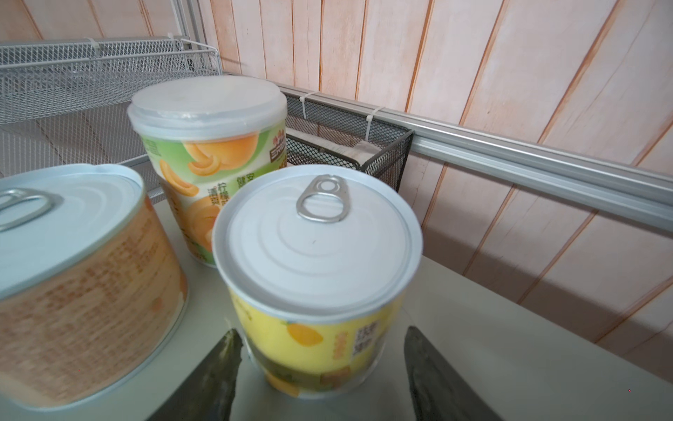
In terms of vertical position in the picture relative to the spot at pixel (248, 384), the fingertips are further up.
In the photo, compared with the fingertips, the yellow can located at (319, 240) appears higher.
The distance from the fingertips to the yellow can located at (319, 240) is 4.2 centimeters.
